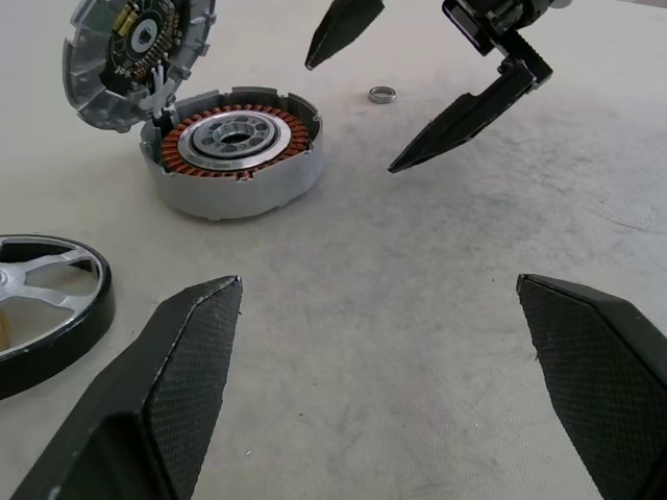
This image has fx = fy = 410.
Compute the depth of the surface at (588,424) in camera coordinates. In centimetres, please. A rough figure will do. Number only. 7
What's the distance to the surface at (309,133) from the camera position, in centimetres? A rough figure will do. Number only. 20
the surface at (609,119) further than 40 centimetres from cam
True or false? False.
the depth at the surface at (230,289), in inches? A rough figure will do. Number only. 4
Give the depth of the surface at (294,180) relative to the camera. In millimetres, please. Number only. 174
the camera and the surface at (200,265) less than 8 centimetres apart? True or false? False.
